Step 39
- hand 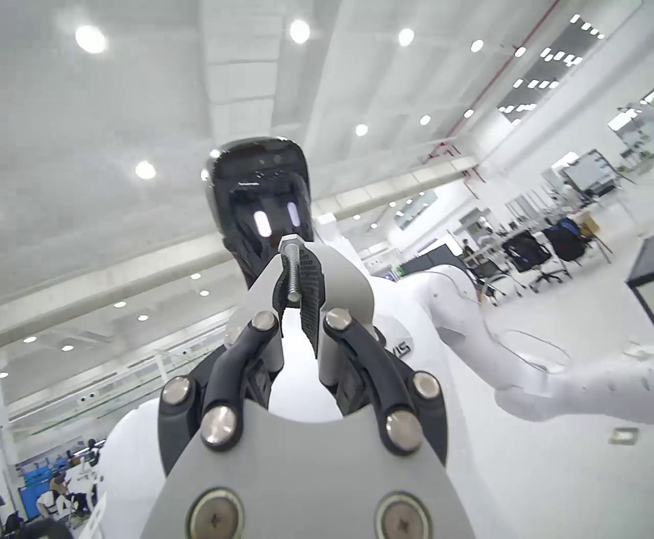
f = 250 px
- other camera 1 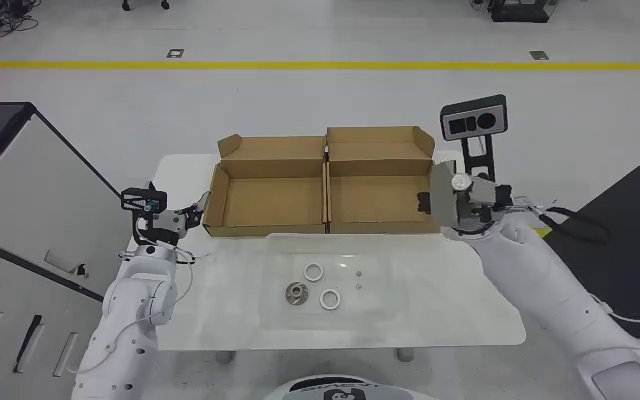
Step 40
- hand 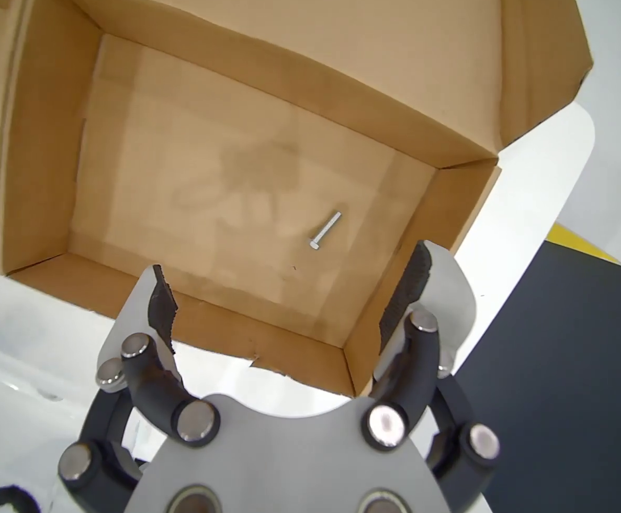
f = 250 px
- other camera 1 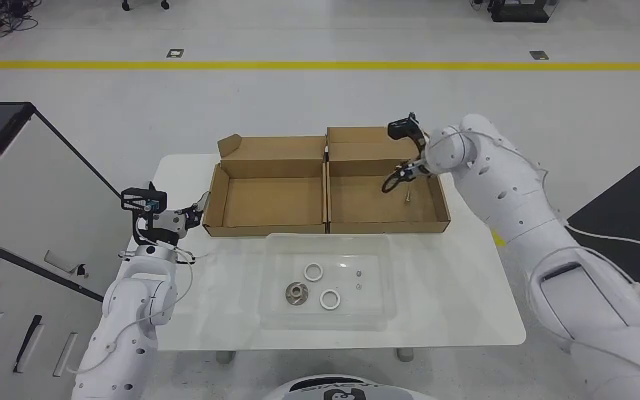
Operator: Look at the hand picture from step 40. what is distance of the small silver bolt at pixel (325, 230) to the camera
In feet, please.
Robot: roughly 0.7 feet
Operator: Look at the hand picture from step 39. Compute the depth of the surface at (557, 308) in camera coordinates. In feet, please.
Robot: roughly 7.3 feet
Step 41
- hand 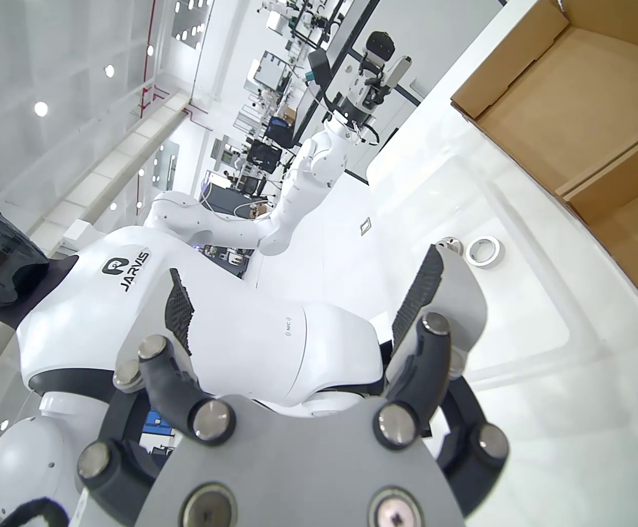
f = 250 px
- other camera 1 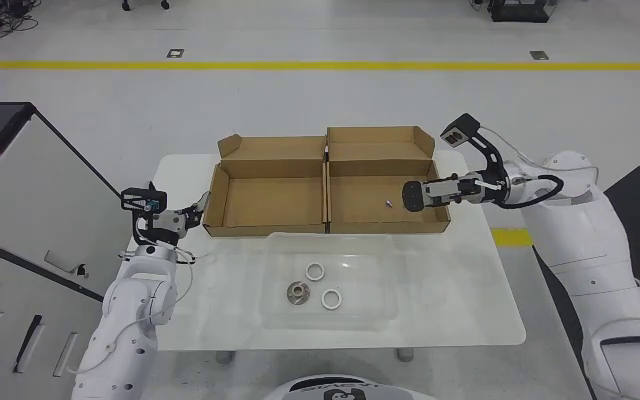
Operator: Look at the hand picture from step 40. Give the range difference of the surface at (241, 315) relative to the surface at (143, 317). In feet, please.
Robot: roughly 0.6 feet
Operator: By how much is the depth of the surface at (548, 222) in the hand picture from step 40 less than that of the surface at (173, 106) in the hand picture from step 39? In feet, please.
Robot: 9.4 feet
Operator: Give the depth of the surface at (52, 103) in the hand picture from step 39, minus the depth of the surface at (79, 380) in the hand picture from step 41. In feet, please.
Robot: 7.2 feet
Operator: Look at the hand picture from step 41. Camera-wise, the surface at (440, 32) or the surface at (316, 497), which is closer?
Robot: the surface at (316, 497)
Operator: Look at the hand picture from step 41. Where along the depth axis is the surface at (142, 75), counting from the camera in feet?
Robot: roughly 15.1 feet
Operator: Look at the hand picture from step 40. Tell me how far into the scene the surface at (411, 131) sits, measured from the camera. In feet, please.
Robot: roughly 0.6 feet
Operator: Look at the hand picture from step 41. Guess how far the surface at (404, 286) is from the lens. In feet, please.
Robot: roughly 1.7 feet
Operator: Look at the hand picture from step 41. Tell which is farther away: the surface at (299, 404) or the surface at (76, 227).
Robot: the surface at (76, 227)
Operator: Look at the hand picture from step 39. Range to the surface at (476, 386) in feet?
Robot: roughly 6.9 feet
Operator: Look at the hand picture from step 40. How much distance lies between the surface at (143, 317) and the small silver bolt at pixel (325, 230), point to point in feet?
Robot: roughly 0.5 feet
